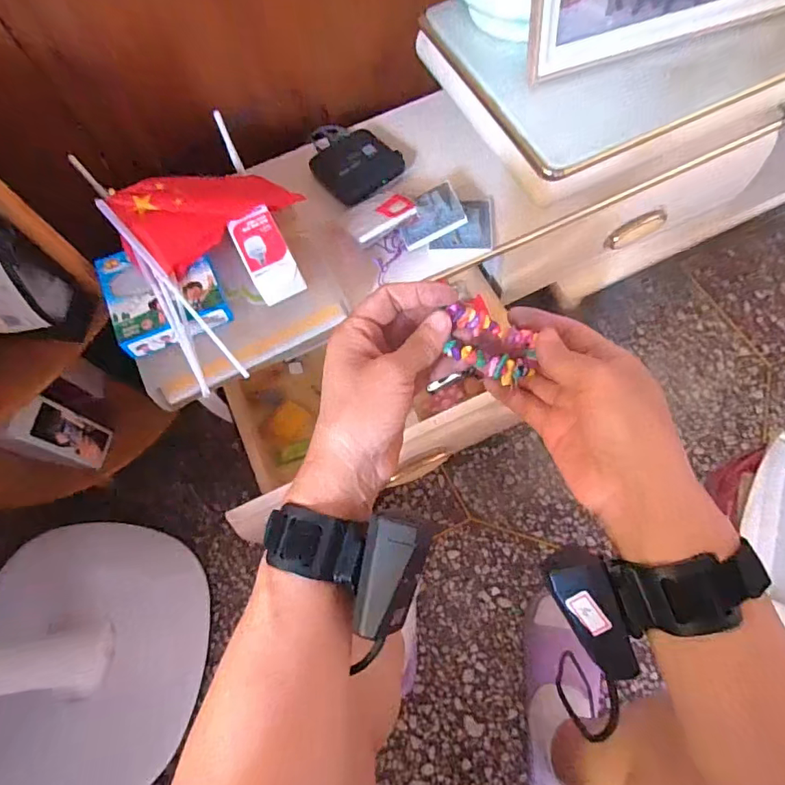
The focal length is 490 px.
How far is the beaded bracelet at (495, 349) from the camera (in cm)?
33.5
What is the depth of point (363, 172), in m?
0.716
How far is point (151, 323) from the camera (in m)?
0.559
